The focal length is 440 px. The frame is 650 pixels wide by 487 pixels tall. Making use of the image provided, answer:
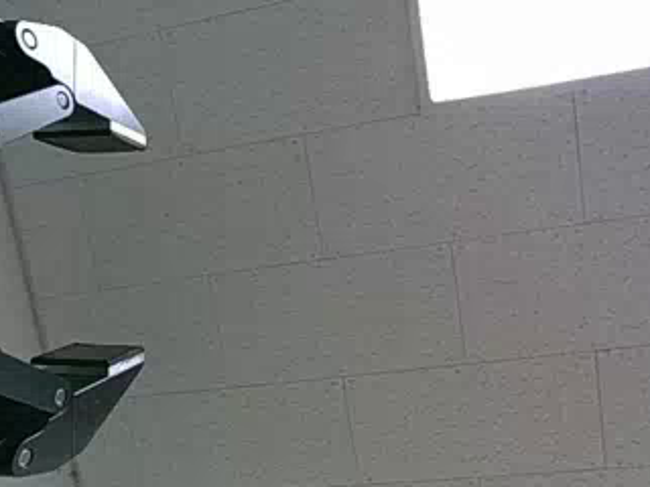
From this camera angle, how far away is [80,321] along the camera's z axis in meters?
1.154

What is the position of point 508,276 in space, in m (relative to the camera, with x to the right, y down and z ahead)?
(0.423, 0.077, 1.001)

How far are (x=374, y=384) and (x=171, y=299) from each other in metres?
0.553

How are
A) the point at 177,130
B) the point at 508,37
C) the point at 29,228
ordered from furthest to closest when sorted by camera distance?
the point at 29,228, the point at 177,130, the point at 508,37

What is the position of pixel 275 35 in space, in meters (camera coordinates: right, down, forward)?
(-0.113, -0.472, 0.996)

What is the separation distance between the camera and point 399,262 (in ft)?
3.374

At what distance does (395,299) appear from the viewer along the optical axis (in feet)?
3.416

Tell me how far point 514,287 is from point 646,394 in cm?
39.7

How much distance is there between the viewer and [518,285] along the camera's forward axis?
1.000m

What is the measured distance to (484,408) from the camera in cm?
104.8

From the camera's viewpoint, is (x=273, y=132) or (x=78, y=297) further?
(x=78, y=297)

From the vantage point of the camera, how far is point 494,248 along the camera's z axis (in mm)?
996

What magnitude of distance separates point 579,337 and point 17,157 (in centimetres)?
144.2

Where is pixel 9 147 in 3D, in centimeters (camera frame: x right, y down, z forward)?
(-79.9, -24.4, 111.0)

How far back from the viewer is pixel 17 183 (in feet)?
3.683

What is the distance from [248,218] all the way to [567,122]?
0.748m

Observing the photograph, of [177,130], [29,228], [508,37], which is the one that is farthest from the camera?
[29,228]

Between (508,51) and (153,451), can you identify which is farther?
(153,451)

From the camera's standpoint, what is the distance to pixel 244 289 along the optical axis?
108.5 cm

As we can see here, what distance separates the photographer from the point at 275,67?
39.59 inches

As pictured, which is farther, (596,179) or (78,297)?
(78,297)

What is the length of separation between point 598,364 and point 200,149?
106.3cm

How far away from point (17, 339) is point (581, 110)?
1436 mm
